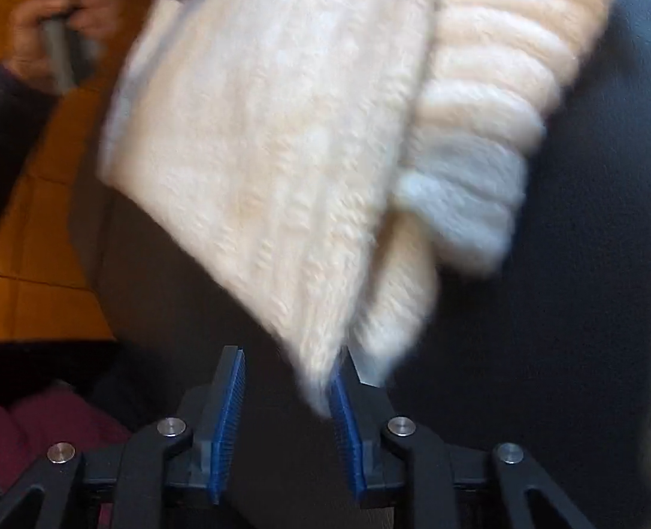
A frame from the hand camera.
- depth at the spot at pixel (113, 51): 106.9 cm
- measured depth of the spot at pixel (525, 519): 5.2 cm
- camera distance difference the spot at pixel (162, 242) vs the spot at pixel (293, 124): 15.1 cm
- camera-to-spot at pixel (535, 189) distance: 11.4 cm
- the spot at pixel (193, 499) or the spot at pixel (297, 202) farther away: the spot at pixel (297, 202)
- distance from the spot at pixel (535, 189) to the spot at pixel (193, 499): 13.5 cm
